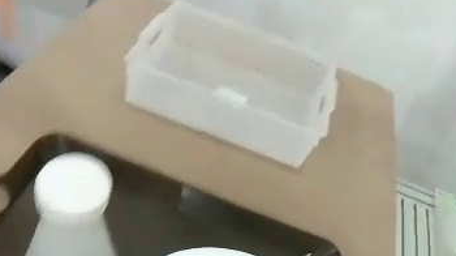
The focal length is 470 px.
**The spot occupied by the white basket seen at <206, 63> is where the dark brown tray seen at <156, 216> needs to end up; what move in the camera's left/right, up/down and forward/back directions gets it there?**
Right 5.9 cm, up 22.4 cm, forward 25.0 cm

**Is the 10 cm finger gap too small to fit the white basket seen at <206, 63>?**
Yes

